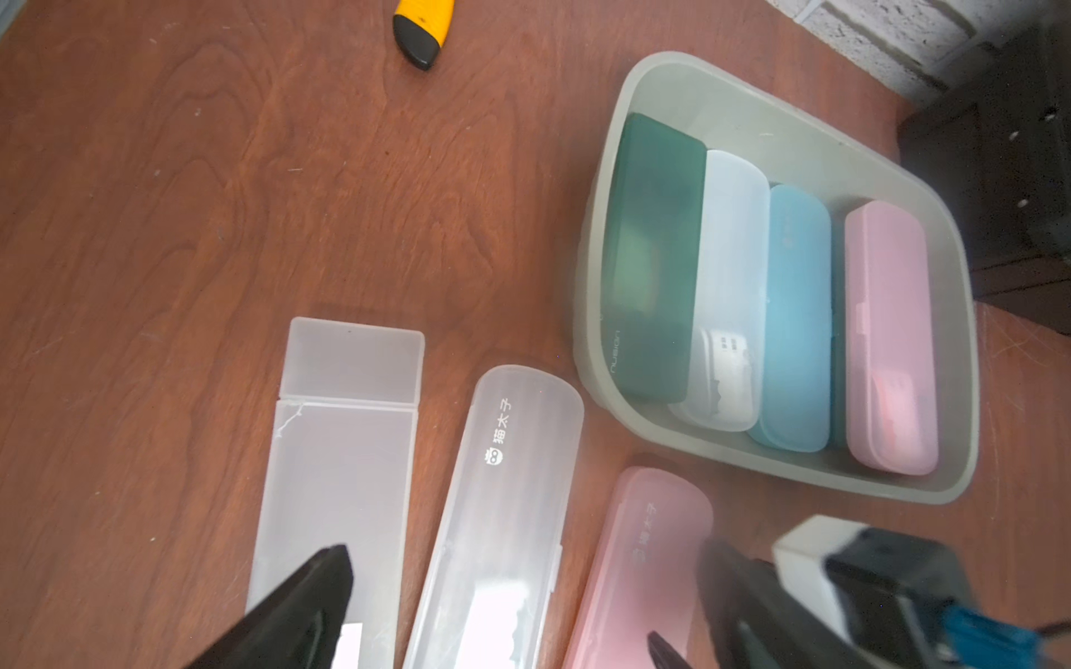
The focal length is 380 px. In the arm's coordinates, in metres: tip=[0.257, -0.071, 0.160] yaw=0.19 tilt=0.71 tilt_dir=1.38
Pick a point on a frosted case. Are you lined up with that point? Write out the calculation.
Frosted case: pixel (492, 572)
Going straight down, the gripper lands at: (459, 475)
Offset right in the image: about 0.022 m
Offset up in the image: about -0.054 m
Image right, in the arm's axes = (cos(yaw), sin(yaw)) = (cos(0.19), sin(0.19)) = (0.982, 0.189)
Image up, in the arm's axes = (-sin(yaw), cos(yaw)) = (-0.189, 0.982)
Move = offset right * image right + offset up * image up = 0.022 * (0.982, 0.189) + (-0.054) * (-0.189, 0.982) = (0.032, -0.049) m
New position = tip + move = (0.257, -0.071) + (0.032, -0.049) = (0.289, -0.120) m
Length of the move = sqrt(0.032^2 + (-0.049)^2) = 0.059 m
Lined up (within 0.02 m)? 0.059 >= 0.02, so no
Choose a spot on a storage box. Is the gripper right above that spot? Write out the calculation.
Storage box: pixel (675, 87)
Going straight down, the gripper lands at: (459, 475)
Offset right in the image: about 0.147 m
Offset up in the image: about 0.257 m
Image right, in the arm's axes = (cos(yaw), sin(yaw)) = (cos(0.19), sin(0.19)) = (0.982, 0.189)
Image up, in the arm's axes = (-sin(yaw), cos(yaw)) = (-0.189, 0.982)
Move = offset right * image right + offset up * image up = 0.147 * (0.982, 0.189) + 0.257 * (-0.189, 0.982) = (0.096, 0.280) m
New position = tip + move = (0.257, -0.071) + (0.096, 0.280) = (0.353, 0.209) m
Length of the move = sqrt(0.096^2 + 0.280^2) = 0.296 m
Lined up (within 0.02 m)? 0.296 >= 0.02, so no
